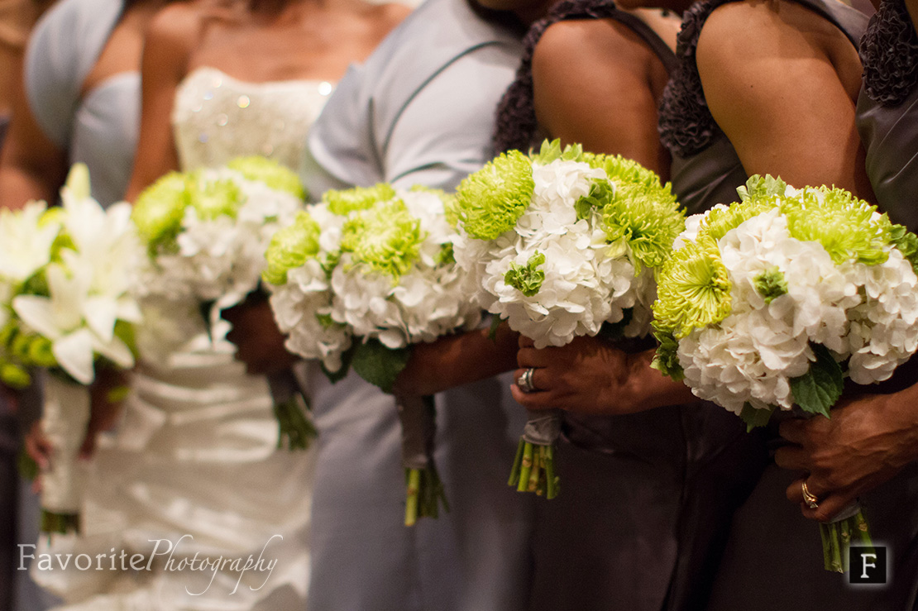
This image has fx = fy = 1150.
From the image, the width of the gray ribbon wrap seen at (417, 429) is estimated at 4 centimeters.
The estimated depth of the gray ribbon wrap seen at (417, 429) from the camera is 127 centimeters.
